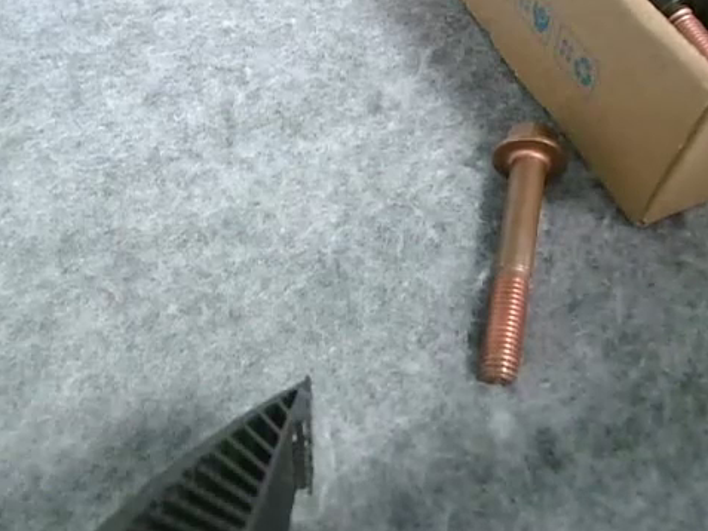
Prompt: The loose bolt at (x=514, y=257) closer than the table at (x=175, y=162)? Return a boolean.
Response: True

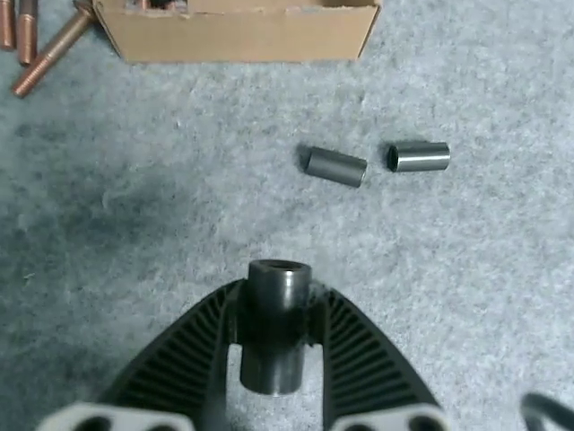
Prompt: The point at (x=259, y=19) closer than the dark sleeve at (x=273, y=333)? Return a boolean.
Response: False

